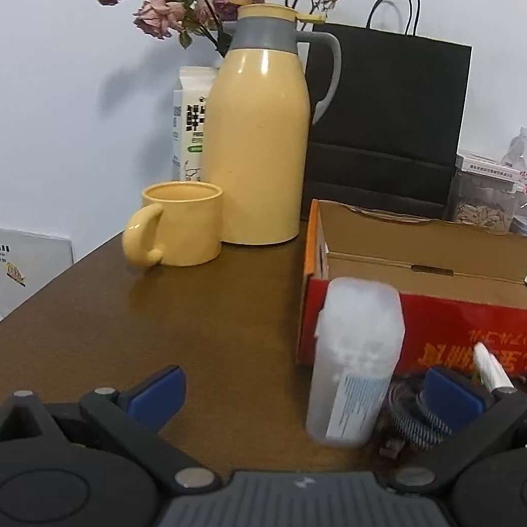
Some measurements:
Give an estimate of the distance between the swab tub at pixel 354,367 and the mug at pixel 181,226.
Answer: roughly 279 mm
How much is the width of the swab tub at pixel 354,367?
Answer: roughly 41 mm
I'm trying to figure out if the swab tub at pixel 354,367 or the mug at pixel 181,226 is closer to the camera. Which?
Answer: the swab tub
